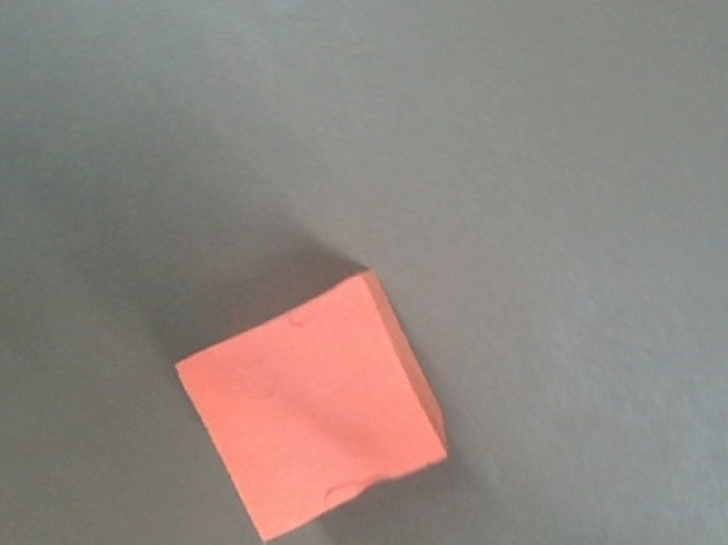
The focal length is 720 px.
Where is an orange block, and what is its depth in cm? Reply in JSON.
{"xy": [311, 426], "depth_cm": 20.4}
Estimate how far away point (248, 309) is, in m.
0.263
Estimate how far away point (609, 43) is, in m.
0.246
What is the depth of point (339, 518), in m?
0.270
